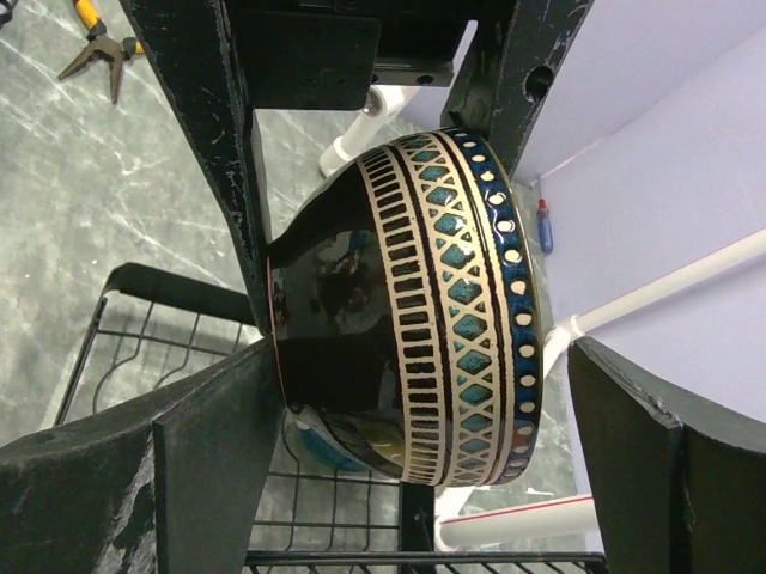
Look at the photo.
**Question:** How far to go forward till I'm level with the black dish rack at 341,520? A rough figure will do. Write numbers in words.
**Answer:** five centimetres

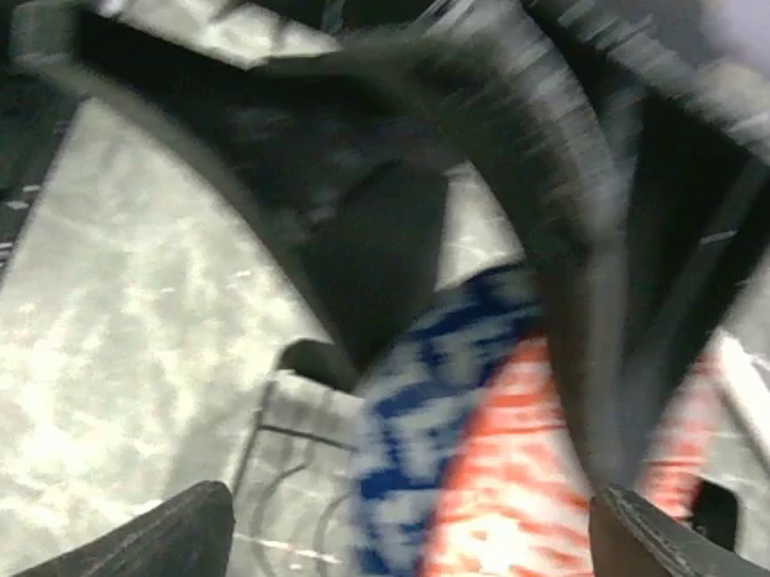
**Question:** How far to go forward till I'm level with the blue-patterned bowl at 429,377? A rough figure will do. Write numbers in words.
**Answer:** one centimetre

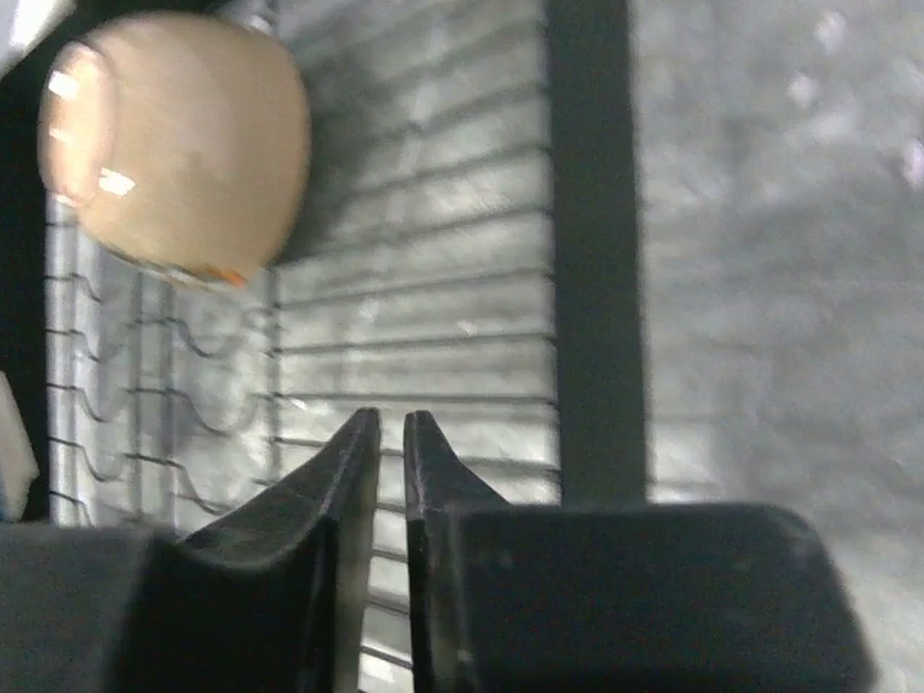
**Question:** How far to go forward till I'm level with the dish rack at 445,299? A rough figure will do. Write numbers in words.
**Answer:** eight centimetres

